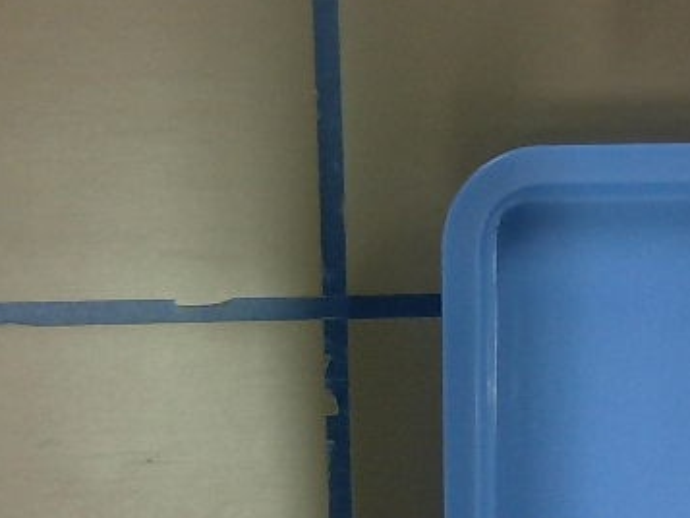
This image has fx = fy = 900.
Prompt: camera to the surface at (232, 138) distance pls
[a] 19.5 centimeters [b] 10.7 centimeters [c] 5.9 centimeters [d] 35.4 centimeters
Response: d

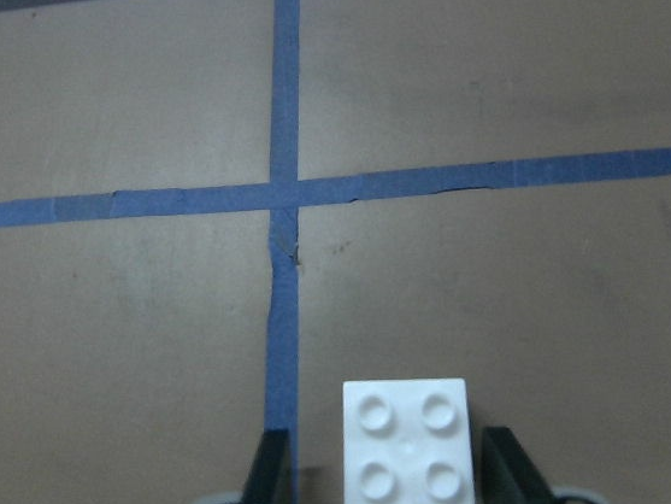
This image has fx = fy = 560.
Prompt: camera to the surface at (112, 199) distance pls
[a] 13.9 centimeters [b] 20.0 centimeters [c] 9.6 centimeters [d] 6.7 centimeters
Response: b

